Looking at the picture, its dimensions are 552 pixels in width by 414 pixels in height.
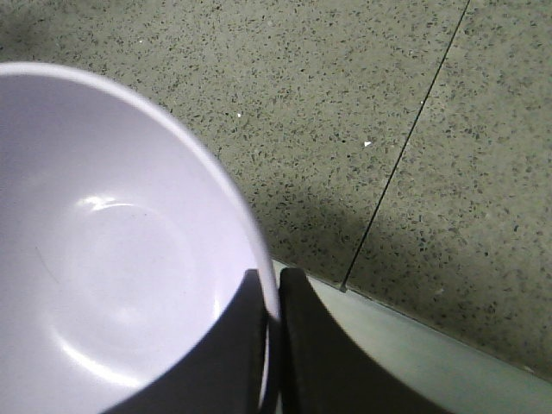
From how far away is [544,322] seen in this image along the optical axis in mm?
216

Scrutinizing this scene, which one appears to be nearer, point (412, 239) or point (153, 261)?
point (153, 261)

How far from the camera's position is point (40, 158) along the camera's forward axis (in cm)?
13.9

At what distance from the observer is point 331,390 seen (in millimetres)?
64

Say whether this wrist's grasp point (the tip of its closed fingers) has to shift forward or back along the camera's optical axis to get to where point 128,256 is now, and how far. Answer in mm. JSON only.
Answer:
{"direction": "forward", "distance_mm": 36}

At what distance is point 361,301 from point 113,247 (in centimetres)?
14.2

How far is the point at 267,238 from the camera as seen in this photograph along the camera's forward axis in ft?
0.853

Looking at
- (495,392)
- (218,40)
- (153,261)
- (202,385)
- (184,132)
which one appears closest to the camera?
(202,385)

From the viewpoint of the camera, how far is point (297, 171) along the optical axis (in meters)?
0.272

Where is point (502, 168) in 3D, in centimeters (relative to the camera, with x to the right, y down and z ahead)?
(12.8, -1.4, 24.2)

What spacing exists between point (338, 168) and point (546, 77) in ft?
0.427

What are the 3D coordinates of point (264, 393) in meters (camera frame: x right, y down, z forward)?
(-0.002, 0.043, 0.093)

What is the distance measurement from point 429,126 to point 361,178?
51 mm

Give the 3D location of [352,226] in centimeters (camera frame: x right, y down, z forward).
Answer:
(4.6, 1.9, 25.3)

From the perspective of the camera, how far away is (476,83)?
0.851 ft

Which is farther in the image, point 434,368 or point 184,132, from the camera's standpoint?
point 434,368

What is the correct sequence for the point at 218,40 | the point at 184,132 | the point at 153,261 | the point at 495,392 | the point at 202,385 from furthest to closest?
the point at 218,40
the point at 495,392
the point at 153,261
the point at 184,132
the point at 202,385

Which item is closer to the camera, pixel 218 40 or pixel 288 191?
pixel 288 191

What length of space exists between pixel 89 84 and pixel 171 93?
0.697 ft

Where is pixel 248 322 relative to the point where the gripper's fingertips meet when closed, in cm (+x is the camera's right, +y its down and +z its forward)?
(-0.5, -0.4, -3.3)

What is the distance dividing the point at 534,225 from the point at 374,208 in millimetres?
83

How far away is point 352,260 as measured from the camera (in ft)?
0.813

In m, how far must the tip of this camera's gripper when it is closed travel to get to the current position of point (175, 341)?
0.050

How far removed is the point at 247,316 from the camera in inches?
3.51

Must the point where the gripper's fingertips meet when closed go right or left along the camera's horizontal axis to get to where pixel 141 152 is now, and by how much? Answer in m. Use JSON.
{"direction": "left", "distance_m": 0.042}

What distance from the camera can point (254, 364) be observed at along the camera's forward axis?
2.85 inches

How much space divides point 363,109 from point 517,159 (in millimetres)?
92
